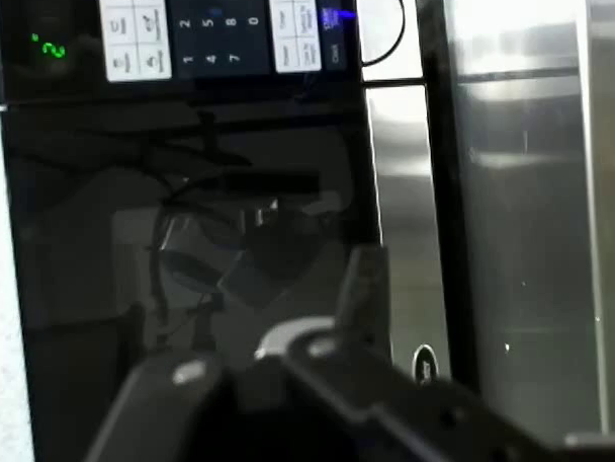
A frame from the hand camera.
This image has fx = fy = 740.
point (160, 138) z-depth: 0.479 m.
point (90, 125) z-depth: 0.475 m.
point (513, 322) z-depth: 0.420 m.
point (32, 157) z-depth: 0.473 m.
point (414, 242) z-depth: 0.504 m.
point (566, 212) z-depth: 0.328 m.
